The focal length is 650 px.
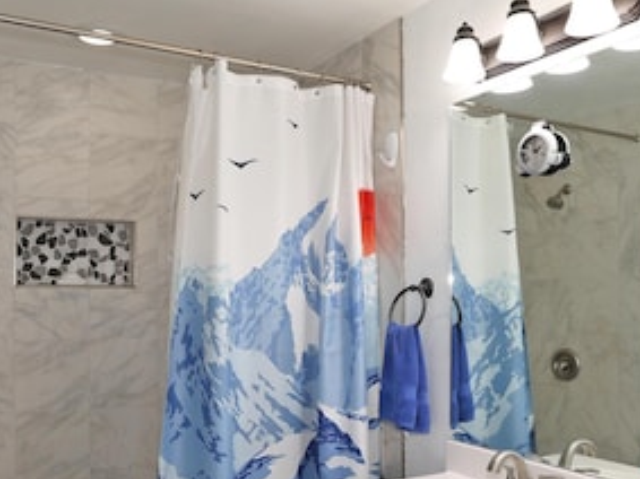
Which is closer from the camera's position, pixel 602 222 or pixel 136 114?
pixel 602 222

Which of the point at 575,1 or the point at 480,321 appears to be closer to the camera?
the point at 575,1

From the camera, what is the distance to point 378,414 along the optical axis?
88.5 inches

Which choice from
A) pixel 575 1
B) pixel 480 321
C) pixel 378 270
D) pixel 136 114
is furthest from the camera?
pixel 136 114

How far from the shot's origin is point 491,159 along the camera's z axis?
6.82ft

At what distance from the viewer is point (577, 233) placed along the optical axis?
1848 mm

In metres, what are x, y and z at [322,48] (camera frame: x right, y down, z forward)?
(0.00, -0.73, 2.68)

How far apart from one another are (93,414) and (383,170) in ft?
5.28

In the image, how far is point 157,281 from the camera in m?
2.93

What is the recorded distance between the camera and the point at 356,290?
2.22 meters

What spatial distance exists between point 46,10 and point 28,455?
68.4 inches

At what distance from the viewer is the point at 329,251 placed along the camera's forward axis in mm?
2229

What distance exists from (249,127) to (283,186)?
8.7 inches

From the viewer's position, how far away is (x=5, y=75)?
2691 mm

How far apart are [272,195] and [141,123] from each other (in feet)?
3.55

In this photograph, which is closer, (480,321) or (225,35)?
(480,321)

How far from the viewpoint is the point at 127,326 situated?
2.84 metres

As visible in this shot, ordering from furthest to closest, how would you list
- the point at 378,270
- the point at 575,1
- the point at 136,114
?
the point at 136,114 > the point at 378,270 > the point at 575,1

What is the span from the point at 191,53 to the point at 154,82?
94 centimetres

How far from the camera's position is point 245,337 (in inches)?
81.0

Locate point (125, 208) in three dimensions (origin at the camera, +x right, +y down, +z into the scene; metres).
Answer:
(-0.88, -0.13, 2.88)

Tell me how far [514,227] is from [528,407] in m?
0.54

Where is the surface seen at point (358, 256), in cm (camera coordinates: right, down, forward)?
(12, 7, 226)
